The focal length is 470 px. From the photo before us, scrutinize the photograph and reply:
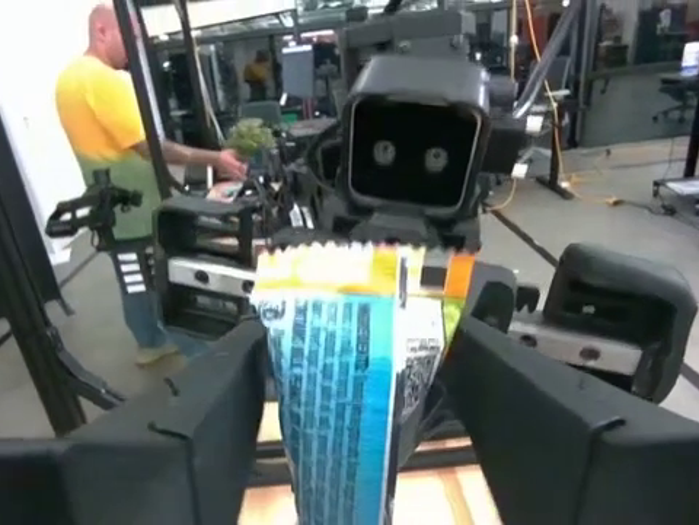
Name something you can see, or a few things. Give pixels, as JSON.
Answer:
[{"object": "yellow shirt", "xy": [123, 131]}]

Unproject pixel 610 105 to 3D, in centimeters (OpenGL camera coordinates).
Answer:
(283.6, 170.5, -527.0)

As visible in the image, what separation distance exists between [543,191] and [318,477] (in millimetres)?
5057

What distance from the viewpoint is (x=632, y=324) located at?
16.2 cm

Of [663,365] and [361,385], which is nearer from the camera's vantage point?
[361,385]

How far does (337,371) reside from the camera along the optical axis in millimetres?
75

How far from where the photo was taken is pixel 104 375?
2.430m

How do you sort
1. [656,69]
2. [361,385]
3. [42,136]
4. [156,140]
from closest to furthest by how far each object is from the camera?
[361,385] < [156,140] < [42,136] < [656,69]

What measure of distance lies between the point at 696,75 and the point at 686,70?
0.146 metres

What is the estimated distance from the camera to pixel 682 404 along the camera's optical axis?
197.3cm

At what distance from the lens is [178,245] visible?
18.5cm

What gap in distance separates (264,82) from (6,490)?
211.13 inches

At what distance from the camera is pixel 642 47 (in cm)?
497.5

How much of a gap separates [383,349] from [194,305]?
0.460ft

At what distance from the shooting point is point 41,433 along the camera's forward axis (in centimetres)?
207.9

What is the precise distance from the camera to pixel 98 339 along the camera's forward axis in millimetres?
2782

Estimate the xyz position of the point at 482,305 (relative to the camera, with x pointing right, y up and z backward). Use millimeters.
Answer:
(40, -13, -145)

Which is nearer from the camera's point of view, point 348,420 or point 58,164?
point 348,420
